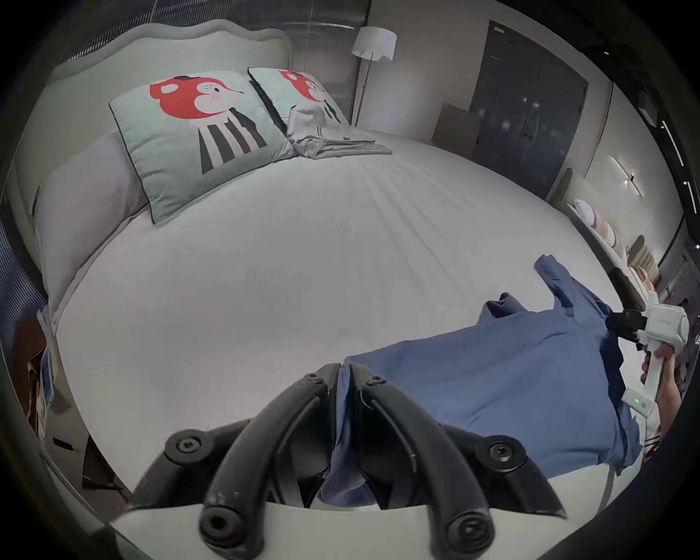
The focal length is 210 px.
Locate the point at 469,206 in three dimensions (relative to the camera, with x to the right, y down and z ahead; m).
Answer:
(0.292, -0.179, 0.434)

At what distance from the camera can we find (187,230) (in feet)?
0.855

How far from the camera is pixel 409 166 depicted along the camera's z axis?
21.82 inches

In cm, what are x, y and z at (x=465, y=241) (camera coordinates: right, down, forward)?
(20.1, -6.7, 32.3)

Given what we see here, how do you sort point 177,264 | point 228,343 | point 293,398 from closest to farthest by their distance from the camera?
point 293,398 → point 228,343 → point 177,264

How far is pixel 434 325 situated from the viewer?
20.9 centimetres

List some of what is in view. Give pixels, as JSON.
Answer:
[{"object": "blue T-shirt", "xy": [493, 378]}]

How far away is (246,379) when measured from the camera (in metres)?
0.150

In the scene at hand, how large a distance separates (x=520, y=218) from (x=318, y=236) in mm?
606

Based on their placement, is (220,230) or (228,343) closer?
(228,343)

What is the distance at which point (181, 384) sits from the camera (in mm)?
131

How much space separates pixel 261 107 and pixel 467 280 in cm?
63.4

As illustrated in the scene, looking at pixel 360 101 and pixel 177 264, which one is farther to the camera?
pixel 360 101

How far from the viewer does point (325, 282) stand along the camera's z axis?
0.229m

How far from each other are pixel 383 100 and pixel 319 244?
263.7cm

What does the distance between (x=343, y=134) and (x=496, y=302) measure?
0.746 metres

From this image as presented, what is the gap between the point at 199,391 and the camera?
13.3 centimetres

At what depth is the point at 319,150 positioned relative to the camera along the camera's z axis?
494 mm
